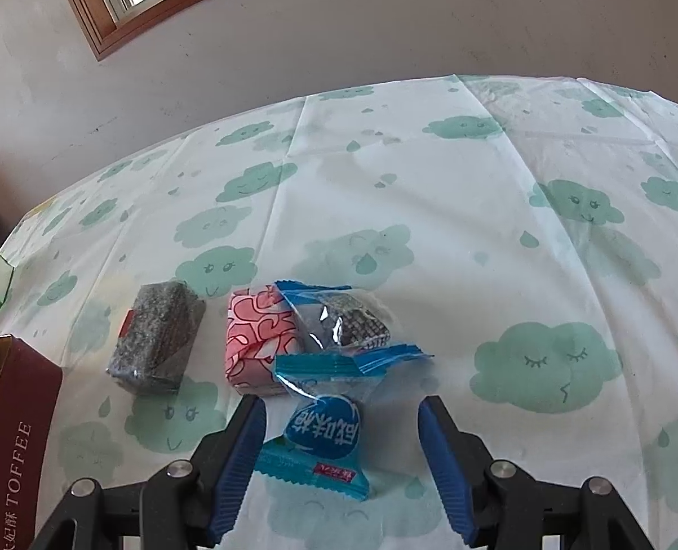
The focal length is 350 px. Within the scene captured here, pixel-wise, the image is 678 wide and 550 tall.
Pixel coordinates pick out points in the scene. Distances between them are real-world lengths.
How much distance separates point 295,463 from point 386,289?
9.5cm

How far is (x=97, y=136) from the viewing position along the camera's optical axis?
3.520ft

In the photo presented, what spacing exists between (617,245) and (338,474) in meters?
0.19

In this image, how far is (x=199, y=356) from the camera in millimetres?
171

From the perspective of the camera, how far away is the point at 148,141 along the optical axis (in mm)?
1099

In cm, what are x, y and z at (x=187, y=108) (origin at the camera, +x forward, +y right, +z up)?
(100.6, -50.9, 58.0)

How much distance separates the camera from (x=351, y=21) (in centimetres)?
78.4

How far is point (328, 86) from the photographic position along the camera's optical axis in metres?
0.94

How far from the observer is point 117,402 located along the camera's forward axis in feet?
0.54

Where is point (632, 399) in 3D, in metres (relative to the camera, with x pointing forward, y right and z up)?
(0.102, 0.127, -0.049)

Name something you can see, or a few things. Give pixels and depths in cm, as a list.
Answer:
- grey speckled bar (155, 338): 15.2 cm
- blue packet (326, 426): 10.7 cm
- pink wrapped block (262, 340): 13.7 cm

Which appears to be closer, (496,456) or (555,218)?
(496,456)

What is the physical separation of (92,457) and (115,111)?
1.32 meters

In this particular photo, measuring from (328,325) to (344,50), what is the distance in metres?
0.98

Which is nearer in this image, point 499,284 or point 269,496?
point 269,496

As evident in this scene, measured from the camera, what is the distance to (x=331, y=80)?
92.8 centimetres

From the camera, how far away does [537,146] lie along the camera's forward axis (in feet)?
0.74
